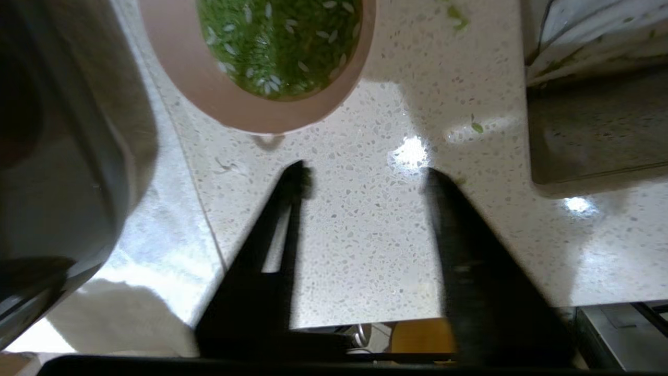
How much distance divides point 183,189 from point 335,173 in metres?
0.131

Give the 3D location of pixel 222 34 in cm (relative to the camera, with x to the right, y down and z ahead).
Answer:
(-7.0, -9.6, 21.0)

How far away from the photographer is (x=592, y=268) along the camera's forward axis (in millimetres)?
240

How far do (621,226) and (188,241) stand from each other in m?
0.338

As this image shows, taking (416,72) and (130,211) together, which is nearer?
(416,72)

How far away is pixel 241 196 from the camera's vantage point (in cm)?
27.7

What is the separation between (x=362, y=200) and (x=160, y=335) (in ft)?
0.917

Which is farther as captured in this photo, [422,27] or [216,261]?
[216,261]

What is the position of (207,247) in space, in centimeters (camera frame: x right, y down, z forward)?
(-11.5, 5.3, 30.5)

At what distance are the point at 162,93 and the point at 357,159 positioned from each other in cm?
15.4

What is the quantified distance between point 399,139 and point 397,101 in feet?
0.085

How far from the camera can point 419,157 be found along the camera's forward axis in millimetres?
236

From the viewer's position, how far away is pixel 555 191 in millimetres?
227

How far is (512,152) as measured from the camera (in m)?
0.216

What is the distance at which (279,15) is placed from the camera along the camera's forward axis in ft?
0.677

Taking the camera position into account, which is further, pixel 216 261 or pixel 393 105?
pixel 216 261

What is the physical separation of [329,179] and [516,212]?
135mm

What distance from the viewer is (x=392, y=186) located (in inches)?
9.89

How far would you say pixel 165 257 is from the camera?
315 millimetres

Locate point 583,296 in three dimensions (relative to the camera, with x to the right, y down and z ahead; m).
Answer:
(0.186, 0.081, 0.249)

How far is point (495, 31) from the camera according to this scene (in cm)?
19.2
